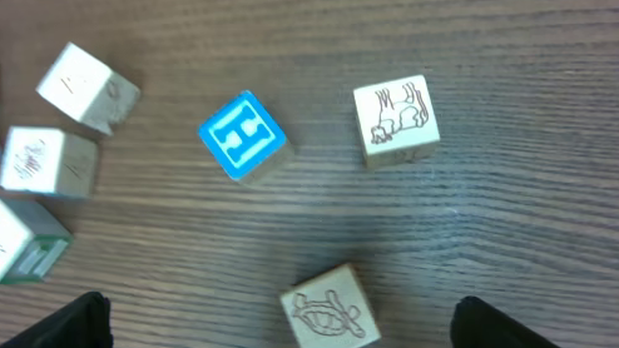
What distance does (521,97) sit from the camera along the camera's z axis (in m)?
0.19

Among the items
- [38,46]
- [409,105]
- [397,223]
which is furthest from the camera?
[38,46]

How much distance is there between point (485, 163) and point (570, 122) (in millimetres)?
42

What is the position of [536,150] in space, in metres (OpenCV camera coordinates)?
(0.103, -0.011, 0.189)

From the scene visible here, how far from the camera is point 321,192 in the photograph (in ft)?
0.65

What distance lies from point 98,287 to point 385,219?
14.9 cm

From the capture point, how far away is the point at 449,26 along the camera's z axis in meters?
0.20

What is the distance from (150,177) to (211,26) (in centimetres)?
8.9

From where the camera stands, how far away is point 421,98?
0.17 meters

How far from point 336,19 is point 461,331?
0.552 ft

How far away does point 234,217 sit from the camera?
201 mm

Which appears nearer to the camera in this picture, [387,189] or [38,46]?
[387,189]

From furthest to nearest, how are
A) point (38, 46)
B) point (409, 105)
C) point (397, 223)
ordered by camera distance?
point (38, 46) > point (397, 223) > point (409, 105)

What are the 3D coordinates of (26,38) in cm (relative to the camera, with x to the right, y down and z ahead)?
(-17.4, -8.4, 23.9)

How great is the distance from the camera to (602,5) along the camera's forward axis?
0.644ft

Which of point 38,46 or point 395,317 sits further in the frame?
point 38,46

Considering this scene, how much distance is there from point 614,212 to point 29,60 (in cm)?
31.8

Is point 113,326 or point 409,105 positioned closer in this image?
point 409,105

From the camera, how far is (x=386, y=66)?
0.673 ft

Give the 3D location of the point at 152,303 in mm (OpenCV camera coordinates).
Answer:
(-78, 64, 199)

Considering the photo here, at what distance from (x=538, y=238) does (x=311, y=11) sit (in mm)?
156

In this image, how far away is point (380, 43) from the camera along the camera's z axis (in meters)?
0.21

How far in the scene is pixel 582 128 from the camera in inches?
7.39
